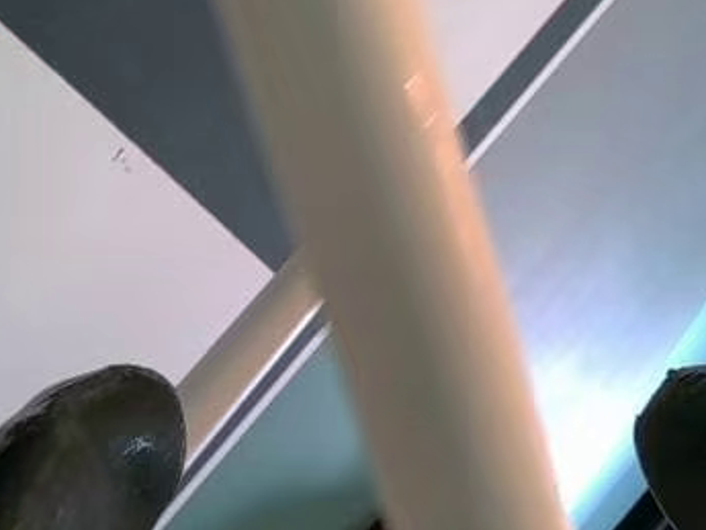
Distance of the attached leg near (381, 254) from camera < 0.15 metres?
yes
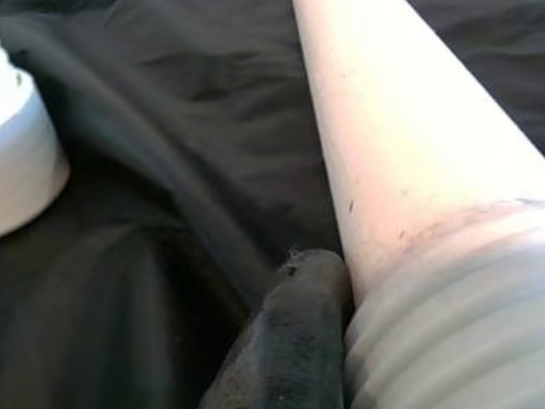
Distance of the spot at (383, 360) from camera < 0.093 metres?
yes
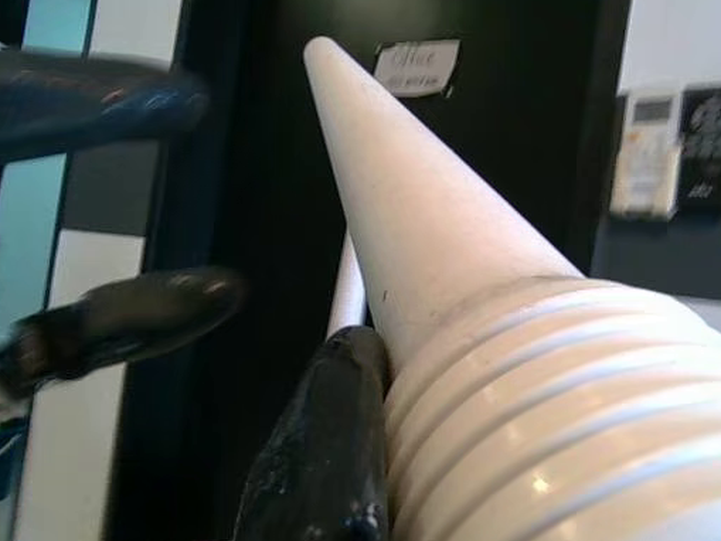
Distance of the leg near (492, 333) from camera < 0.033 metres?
no
